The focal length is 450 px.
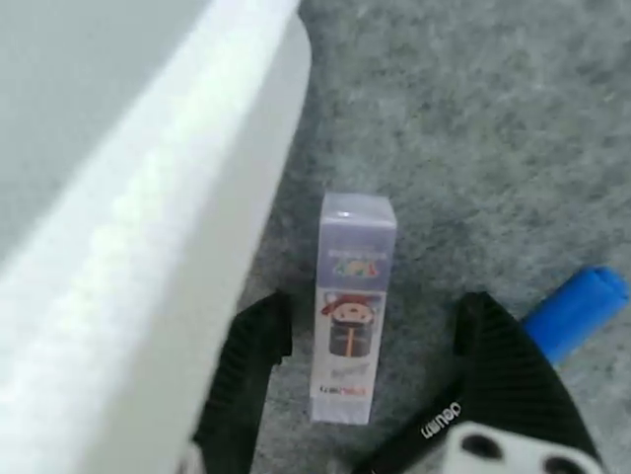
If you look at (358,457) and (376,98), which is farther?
(358,457)

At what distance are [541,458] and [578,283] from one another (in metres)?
0.053

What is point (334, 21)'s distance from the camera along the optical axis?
0.275ft

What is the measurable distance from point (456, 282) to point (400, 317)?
1.7cm

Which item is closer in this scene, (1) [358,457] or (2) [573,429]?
(2) [573,429]

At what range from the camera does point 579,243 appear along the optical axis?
106mm

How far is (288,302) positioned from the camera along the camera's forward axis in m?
0.117

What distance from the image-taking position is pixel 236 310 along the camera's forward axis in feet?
0.391

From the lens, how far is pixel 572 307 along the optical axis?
108 mm

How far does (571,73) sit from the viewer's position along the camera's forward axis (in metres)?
0.087

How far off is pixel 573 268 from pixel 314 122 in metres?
0.073

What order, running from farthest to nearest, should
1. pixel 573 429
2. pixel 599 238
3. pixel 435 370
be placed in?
pixel 435 370, pixel 599 238, pixel 573 429

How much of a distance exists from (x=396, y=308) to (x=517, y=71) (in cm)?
6.2

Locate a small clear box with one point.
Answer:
(354, 316)

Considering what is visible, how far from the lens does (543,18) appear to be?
8.3cm

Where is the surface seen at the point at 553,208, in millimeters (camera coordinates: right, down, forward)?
(55, -5, 102)

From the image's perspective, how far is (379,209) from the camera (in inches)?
3.79

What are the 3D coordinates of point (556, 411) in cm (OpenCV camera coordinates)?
(4.4, 3.2, 8.1)
